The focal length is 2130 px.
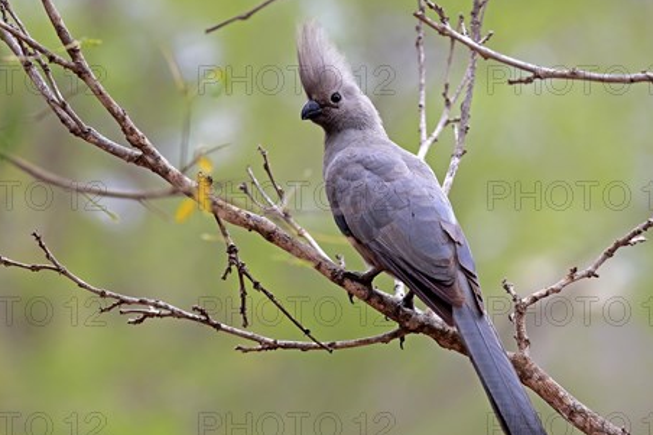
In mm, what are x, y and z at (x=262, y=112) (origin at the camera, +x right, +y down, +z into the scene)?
(-491, -806, 16276)

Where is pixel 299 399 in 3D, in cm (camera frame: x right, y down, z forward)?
(-21, 144, 1683)

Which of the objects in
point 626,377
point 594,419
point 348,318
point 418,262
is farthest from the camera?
point 626,377

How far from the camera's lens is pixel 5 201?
17.0 metres

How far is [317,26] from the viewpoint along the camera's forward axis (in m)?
10.1

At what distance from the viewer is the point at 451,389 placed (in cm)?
1720

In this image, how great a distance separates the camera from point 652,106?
52.0 ft

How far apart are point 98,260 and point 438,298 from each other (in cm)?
918

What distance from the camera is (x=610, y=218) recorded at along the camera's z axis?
15.5 meters

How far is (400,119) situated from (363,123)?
5.54 meters

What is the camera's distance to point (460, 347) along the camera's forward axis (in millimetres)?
7697

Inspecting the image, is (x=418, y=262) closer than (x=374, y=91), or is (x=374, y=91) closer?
(x=418, y=262)

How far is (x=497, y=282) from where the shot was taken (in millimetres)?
15403

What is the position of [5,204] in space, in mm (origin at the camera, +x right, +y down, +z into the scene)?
(-2577, -104, 17080)

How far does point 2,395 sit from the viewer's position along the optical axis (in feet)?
51.8

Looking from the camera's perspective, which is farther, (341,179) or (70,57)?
(341,179)

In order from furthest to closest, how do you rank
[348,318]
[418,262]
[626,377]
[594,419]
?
[626,377], [348,318], [418,262], [594,419]

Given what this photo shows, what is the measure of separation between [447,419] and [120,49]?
398 cm

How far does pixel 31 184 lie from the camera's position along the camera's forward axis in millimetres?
16955

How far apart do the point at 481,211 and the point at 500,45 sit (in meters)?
1.28

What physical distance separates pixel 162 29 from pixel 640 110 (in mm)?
3828

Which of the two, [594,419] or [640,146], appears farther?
[640,146]

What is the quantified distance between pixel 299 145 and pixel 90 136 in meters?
9.83
